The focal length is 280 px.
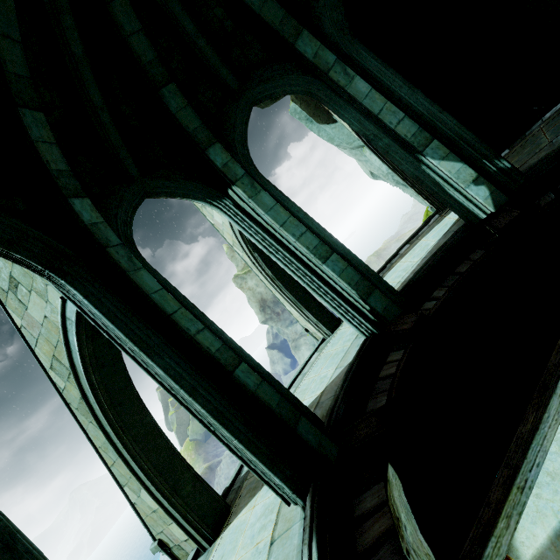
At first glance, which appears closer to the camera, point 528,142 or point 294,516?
point 294,516

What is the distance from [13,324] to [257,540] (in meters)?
5.54

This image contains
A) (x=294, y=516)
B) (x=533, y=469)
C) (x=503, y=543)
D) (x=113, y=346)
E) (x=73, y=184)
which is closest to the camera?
(x=503, y=543)

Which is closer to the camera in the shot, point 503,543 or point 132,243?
point 503,543

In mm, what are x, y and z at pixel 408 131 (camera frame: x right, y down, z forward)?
(2699, -3122, 5895)

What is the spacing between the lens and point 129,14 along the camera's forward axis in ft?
15.5

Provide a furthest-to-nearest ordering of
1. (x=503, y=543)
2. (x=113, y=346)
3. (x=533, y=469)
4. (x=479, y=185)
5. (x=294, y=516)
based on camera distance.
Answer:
1. (x=479, y=185)
2. (x=113, y=346)
3. (x=294, y=516)
4. (x=533, y=469)
5. (x=503, y=543)

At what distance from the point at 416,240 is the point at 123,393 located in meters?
9.19

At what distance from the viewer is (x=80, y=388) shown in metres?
4.94

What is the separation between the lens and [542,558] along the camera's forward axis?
5.28 ft

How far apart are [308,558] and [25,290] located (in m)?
5.58

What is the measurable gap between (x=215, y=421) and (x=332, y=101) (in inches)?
269

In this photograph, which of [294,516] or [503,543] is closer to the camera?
[503,543]

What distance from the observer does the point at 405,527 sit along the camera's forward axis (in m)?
2.88

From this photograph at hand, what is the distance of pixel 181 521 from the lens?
17.3 feet

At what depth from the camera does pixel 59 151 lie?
4.20 metres

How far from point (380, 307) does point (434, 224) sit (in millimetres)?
4650

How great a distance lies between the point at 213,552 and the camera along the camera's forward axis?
4949mm

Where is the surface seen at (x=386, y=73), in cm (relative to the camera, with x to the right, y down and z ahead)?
(223, -434, 587)

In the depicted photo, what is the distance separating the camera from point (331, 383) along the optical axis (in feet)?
20.4

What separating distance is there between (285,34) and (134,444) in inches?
337

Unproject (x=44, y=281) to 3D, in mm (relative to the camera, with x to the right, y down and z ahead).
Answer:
(-3717, 21, 4414)

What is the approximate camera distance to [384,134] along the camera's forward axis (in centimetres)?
616
